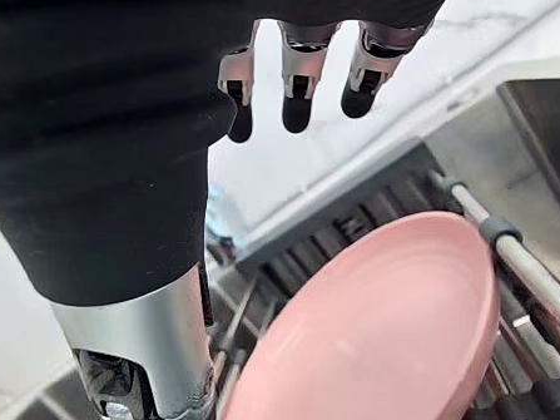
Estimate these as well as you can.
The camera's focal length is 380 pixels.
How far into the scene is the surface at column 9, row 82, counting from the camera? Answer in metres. It's 0.041 metres away.
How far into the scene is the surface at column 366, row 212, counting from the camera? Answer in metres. It's 0.379 metres away.
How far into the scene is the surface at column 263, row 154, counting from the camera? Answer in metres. It's 0.542 metres away.
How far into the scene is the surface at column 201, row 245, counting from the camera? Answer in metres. It's 0.067 metres away.
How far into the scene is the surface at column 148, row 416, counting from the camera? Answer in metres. It's 0.069 metres away.
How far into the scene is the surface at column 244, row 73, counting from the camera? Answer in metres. It's 0.135 metres away.
